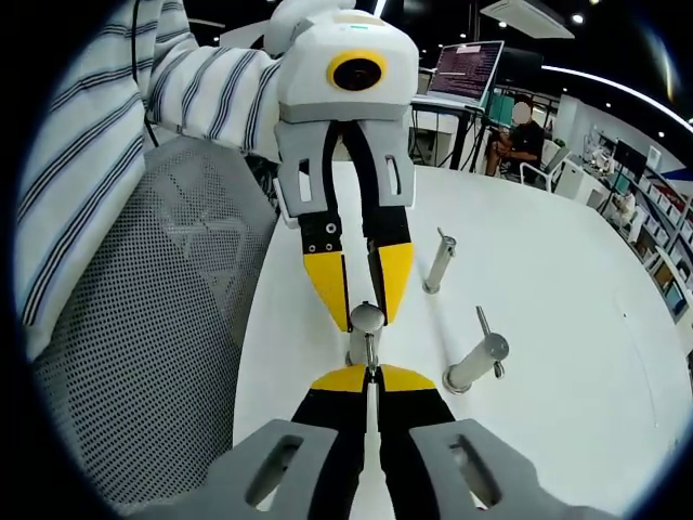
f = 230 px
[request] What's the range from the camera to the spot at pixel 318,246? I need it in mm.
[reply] 119 mm
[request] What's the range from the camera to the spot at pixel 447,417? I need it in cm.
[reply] 6.0 cm
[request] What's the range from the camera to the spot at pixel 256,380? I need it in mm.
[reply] 150 mm
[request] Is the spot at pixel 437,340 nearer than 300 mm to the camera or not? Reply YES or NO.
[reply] YES
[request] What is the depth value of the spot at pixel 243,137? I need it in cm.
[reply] 14.9 cm
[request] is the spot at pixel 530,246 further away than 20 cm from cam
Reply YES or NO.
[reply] YES
